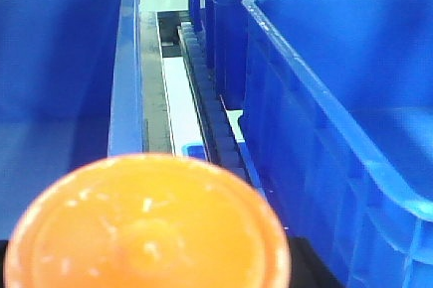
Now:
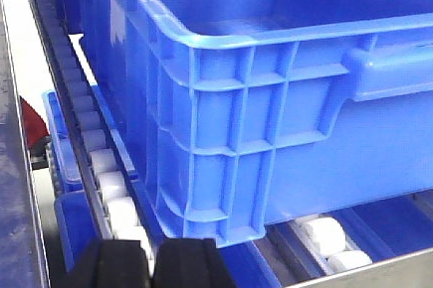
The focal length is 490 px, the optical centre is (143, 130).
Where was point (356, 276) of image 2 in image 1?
out of view
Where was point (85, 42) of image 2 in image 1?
[245, 121]
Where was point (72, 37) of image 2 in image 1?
[230, 112]
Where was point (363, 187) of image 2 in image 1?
out of view
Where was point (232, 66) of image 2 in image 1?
out of view
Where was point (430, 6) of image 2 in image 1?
out of view
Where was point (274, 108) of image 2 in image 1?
out of view
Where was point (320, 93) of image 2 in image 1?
out of view
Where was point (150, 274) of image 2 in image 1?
on the gripper
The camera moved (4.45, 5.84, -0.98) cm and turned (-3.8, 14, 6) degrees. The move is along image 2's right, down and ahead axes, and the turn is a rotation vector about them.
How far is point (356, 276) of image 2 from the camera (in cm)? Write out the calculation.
Same point in image 1: out of view, so can't triangulate
Depth ≈ 32.5 cm
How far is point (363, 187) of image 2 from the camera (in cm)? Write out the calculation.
Same point in image 1: out of view, so can't triangulate
Depth ≈ 37.7 cm
